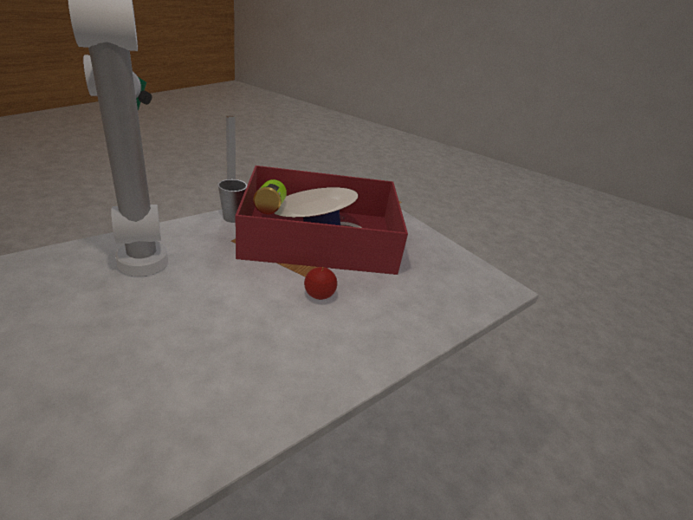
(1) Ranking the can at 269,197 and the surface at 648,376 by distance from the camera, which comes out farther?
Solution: the surface at 648,376
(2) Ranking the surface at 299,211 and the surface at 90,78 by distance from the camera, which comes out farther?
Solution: the surface at 299,211
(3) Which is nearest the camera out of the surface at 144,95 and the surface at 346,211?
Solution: the surface at 144,95
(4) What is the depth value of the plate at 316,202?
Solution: 115.8 cm
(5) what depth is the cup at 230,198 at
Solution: 112.3 cm
